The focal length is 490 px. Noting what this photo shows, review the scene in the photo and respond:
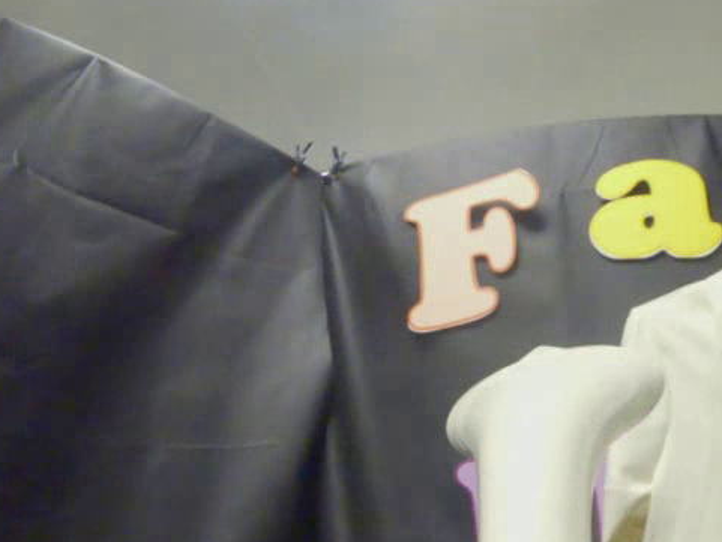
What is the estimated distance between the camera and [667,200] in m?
0.75

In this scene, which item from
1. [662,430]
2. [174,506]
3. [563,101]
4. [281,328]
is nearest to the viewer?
[662,430]

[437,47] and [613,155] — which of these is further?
[437,47]

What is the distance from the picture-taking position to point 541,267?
2.621ft

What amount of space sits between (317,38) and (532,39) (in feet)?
2.90

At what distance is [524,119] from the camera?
219.2cm

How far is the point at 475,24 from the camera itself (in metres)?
1.80

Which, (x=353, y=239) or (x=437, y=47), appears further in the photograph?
(x=437, y=47)

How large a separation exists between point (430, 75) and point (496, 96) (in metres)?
0.33

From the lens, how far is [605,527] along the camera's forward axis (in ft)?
0.89

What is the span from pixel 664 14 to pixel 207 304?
7.053ft

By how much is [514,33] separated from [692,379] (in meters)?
1.99

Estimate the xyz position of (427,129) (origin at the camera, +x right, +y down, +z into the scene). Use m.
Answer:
(0.260, -0.773, 2.267)

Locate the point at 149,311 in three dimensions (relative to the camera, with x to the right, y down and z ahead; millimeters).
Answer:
(-328, 48, 702)

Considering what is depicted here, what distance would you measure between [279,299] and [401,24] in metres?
1.54

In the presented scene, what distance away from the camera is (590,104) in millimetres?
2074

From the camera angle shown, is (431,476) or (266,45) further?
(266,45)

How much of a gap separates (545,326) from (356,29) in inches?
67.83

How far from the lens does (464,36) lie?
1853mm

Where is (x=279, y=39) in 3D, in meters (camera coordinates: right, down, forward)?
(-0.445, -1.124, 1.869)

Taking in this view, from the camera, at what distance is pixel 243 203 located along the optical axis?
3.070 ft

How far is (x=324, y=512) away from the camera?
706mm

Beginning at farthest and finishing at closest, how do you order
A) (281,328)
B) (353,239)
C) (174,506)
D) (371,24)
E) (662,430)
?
(371,24), (353,239), (281,328), (174,506), (662,430)
